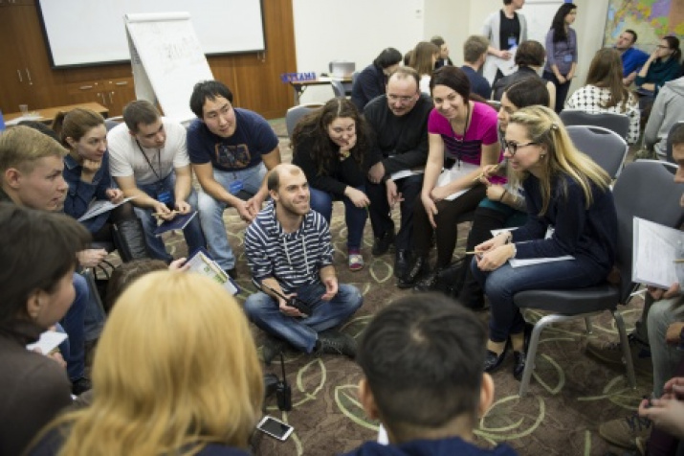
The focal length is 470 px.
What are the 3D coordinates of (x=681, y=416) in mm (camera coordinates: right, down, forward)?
(880, 487, 1224)

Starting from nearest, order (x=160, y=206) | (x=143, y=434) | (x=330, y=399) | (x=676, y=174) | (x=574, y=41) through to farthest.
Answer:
(x=143, y=434), (x=676, y=174), (x=330, y=399), (x=160, y=206), (x=574, y=41)

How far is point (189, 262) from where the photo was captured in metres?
2.06

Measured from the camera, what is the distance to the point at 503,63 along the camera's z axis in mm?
5297

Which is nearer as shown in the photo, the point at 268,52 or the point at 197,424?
the point at 197,424

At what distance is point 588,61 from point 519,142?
6.20 m

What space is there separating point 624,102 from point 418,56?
1720 mm

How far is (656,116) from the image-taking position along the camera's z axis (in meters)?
3.38

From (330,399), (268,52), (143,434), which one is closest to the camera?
(143,434)

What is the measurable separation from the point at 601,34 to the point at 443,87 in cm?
555

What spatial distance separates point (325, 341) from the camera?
2.23m

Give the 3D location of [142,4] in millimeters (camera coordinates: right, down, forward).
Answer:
(-2423, -2707, 5727)

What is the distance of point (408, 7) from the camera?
6.96m

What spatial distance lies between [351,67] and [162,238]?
4.05 meters

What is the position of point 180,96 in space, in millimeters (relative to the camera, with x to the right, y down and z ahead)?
(-1436, -1168, 4195)

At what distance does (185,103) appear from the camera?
13.9 feet

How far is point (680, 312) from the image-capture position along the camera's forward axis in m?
1.58

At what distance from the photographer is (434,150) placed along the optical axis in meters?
2.76

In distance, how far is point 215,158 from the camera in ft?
9.64

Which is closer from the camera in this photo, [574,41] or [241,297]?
[241,297]

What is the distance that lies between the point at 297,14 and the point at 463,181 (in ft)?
17.5

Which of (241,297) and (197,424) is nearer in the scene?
(197,424)

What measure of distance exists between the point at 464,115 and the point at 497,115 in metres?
0.18
